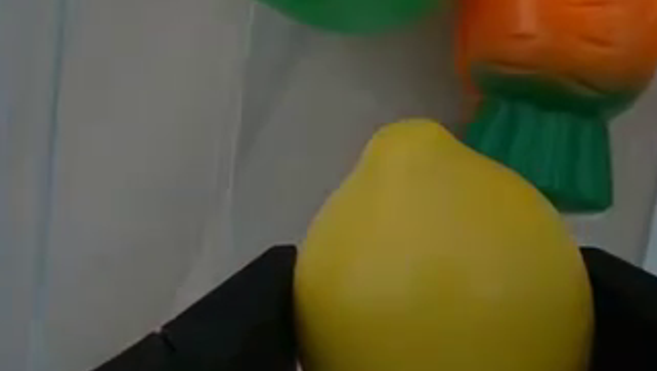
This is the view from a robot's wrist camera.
Taking the spot at [326, 347] as the reference, the spot at [78, 27] is farther away by 6.1 centimeters.
In this photo, of the spot at [70, 290] and the spot at [197, 339], the more distant one is the spot at [70, 290].
The spot at [78, 27] lies at a distance from the spot at [70, 290] of about 6.1 centimeters.
The depth of the spot at [312, 87] is 14.7 centimeters.
The real-world distance between the spot at [269, 226] and the spot at [289, 162] is approximately 1.6 centimeters.
The camera is separated from the spot at [269, 226] by 15.4 centimeters.
The spot at [289, 162] has a depth from the camera of 15.1 centimeters.
